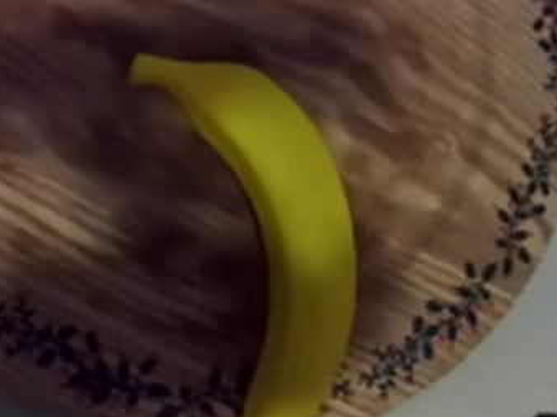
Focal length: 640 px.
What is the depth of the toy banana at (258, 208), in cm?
22.0
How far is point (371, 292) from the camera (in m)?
0.252
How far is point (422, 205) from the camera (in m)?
0.259
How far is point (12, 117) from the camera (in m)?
0.193
